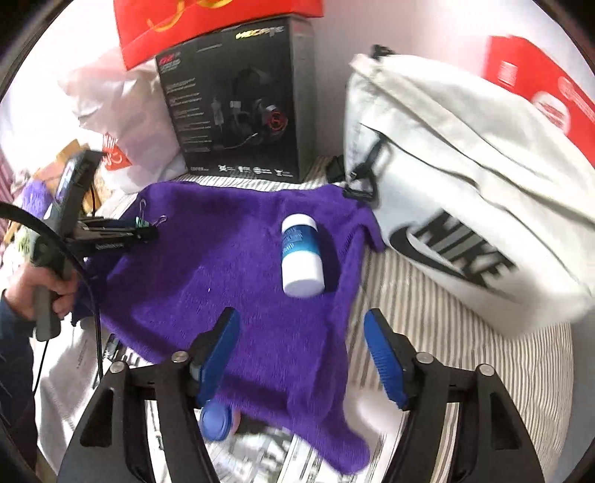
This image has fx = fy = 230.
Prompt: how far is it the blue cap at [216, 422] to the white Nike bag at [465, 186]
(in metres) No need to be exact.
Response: It comes to 0.25 m.

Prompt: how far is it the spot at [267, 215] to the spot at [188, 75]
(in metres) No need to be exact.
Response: It comes to 0.23 m.

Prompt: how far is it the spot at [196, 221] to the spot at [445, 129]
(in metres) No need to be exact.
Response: It comes to 0.30 m.

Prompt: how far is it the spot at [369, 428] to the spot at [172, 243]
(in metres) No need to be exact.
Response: It comes to 0.29 m.

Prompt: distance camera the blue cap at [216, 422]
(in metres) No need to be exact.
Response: Roughly 0.12 m.

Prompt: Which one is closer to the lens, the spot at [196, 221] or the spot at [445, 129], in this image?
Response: That's the spot at [445, 129].

